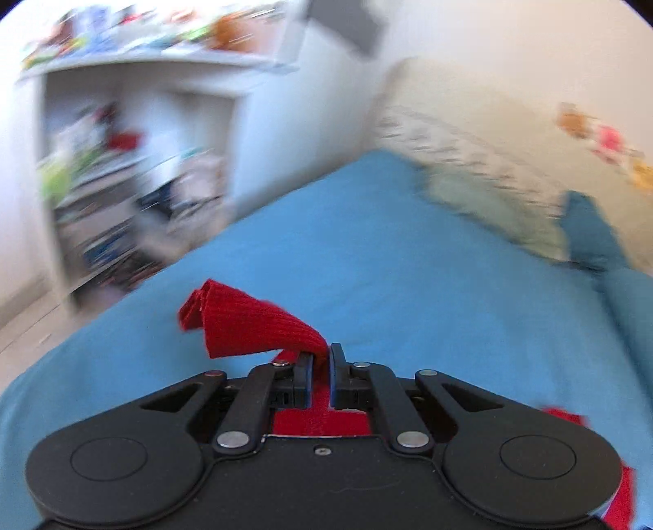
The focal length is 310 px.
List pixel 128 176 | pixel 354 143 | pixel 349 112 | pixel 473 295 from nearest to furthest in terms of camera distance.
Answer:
1. pixel 473 295
2. pixel 128 176
3. pixel 349 112
4. pixel 354 143

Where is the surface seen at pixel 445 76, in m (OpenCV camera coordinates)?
(0.582, -1.001, 1.123)

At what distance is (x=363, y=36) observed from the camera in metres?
0.975

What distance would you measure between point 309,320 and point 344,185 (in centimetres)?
54.3

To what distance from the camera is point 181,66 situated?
0.578 metres

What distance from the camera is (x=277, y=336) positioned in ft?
0.420

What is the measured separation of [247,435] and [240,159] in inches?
29.18

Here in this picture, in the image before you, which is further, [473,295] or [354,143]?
[354,143]

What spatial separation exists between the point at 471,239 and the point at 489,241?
10.4 centimetres

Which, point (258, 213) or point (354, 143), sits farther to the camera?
point (354, 143)

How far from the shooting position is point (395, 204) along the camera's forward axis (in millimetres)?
847

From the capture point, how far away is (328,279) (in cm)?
47.7

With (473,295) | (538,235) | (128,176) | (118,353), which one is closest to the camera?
(118,353)

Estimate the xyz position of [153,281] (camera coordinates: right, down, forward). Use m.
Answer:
(-0.233, -0.002, 0.362)

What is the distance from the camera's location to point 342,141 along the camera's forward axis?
1.332 metres

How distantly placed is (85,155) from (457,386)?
952mm

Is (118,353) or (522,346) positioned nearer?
(118,353)

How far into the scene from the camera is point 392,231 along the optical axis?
69.6cm

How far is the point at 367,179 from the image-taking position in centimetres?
94.8

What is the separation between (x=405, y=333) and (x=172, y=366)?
1.050 feet

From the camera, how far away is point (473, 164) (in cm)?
123.3

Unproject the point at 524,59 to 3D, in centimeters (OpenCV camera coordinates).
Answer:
(99.9, -112.7, 94.6)

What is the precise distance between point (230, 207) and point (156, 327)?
0.537 m
